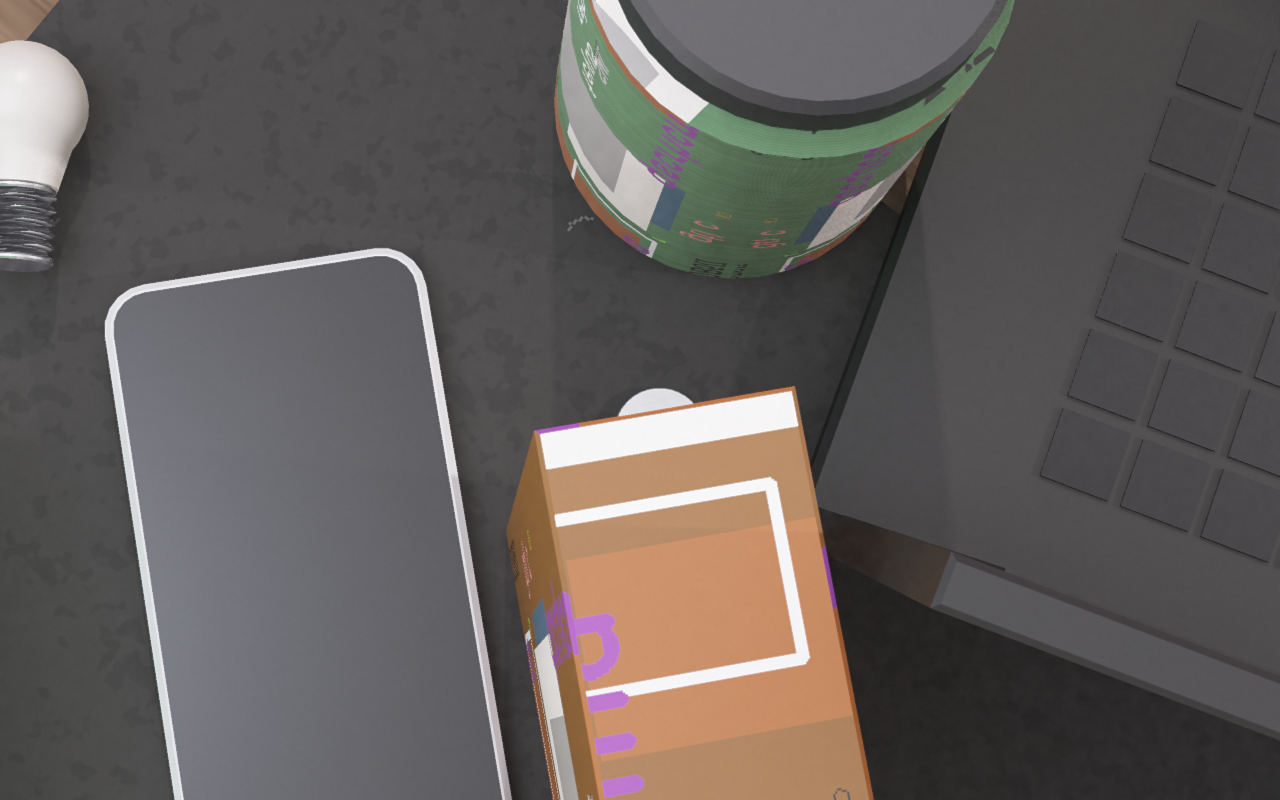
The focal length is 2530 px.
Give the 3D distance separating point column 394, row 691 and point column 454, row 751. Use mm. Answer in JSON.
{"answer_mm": 18}
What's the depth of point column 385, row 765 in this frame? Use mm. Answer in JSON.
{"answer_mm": 540}
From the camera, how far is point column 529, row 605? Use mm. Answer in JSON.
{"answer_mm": 501}
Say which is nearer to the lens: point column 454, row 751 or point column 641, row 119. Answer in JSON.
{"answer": "point column 641, row 119"}
